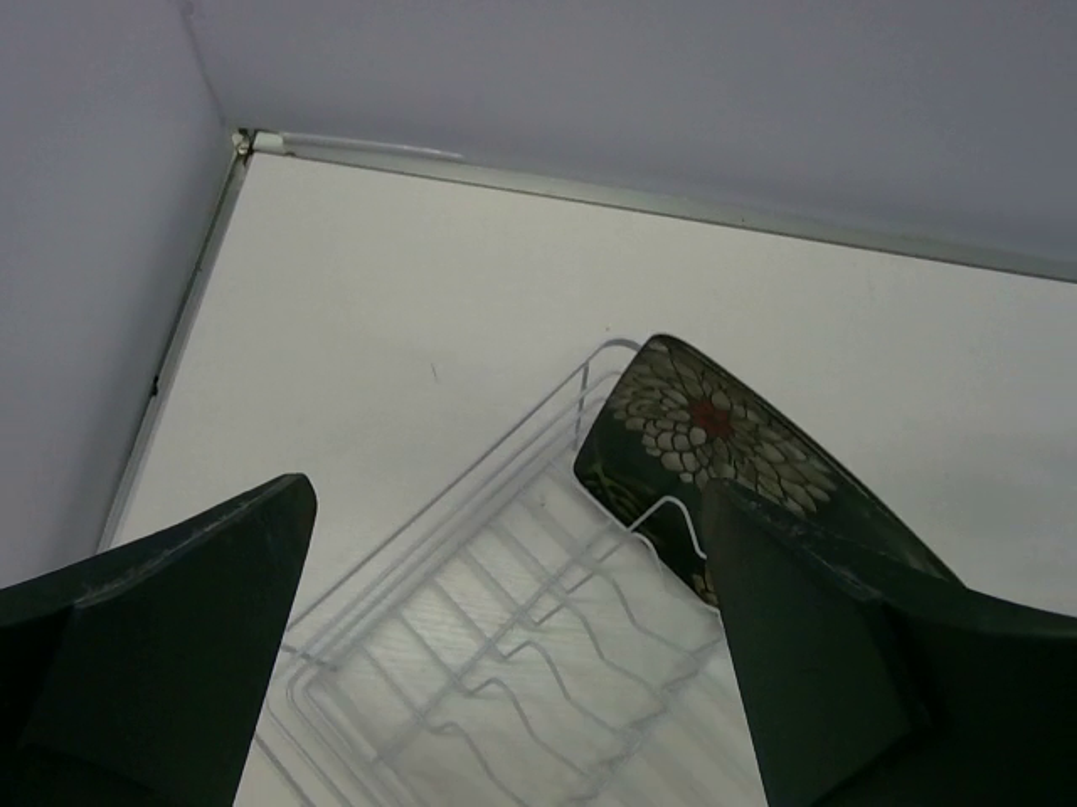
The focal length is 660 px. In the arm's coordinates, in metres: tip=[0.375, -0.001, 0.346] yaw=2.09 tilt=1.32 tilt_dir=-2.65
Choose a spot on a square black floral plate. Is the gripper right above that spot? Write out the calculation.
Square black floral plate: at (682, 429)
Going straight down, the gripper lands at: (467, 642)
Gap right in the image ≈ 0.108 m
Gap up in the image ≈ 0.098 m
Image right, in the arm's axes = (cos(yaw), sin(yaw)) = (cos(2.09), sin(2.09)) = (-0.496, 0.868)
Image up, in the arm's axes = (-sin(yaw), cos(yaw)) = (-0.868, -0.496)
Move = gap right × image right + gap up × image up = 0.108 × (-0.496, 0.868) + 0.098 × (-0.868, -0.496) = (-0.139, 0.045) m
Goal = tip + move = (0.375, -0.001) + (-0.139, 0.045) = (0.236, 0.044) m
Length of the move = √((-0.139)² + 0.045²) = 0.146 m
Lined up (within 0.02 m)? 0.146 ≥ 0.02, so no
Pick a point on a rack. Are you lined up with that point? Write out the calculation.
Rack: at (514, 654)
Going straight down, the gripper lands at: (467, 642)
Gap right in the image ≈ 0.031 m
Gap up in the image ≈ -0.007 m
Image right, in the arm's axes = (cos(yaw), sin(yaw)) = (cos(2.09), sin(2.09)) = (-0.496, 0.868)
Image up, in the arm's axes = (-sin(yaw), cos(yaw)) = (-0.868, -0.496)
Move = gap right × image right + gap up × image up = 0.031 × (-0.496, 0.868) + (-0.007) × (-0.868, -0.496) = (-0.009, 0.030) m
Goal = tip + move = (0.375, -0.001) + (-0.009, 0.030) = (0.366, 0.029) m
Length of the move = √((-0.009)² + 0.030²) = 0.031 m
Lined up (within 0.02 m)? 0.031 ≥ 0.02, so no
